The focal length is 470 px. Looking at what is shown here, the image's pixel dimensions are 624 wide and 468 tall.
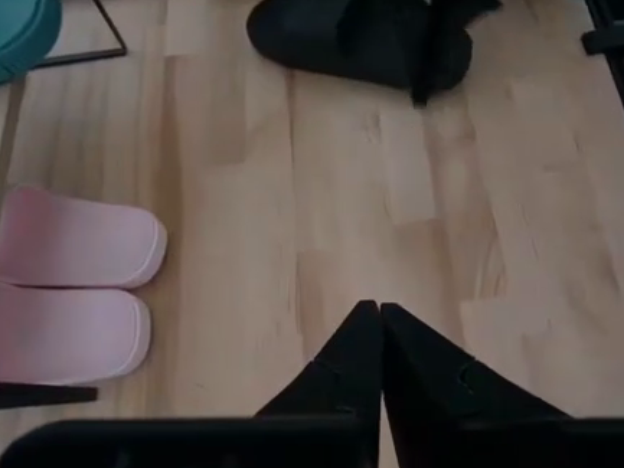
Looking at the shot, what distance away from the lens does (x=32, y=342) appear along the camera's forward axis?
16.13 inches

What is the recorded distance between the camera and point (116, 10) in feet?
1.932

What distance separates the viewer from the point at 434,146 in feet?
1.513

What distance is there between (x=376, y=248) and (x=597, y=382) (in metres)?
0.214

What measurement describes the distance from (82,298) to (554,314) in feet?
1.348

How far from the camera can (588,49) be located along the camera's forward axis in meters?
0.478

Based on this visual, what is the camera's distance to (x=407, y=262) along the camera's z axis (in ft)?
1.382

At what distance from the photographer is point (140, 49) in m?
0.560

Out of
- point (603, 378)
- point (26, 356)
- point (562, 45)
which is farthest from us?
point (562, 45)

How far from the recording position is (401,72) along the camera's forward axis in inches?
18.56

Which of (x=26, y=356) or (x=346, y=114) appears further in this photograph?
(x=346, y=114)

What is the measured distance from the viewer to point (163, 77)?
0.539 metres

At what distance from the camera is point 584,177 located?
42.9cm

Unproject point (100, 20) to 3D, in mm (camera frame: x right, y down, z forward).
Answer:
(-258, -260, 586)

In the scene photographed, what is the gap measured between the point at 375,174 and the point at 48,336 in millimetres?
328

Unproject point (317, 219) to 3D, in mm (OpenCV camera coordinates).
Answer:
(6, -14, 448)

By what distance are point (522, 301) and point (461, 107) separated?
0.208 meters

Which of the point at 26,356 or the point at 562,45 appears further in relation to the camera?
the point at 562,45

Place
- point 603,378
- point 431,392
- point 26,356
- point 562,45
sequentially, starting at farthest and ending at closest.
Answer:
point 562,45, point 26,356, point 603,378, point 431,392

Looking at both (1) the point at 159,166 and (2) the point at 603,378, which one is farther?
(1) the point at 159,166

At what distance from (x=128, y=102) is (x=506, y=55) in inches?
16.37

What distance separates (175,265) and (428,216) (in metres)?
0.245

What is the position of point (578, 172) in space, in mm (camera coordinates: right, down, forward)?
(255, -59, 432)
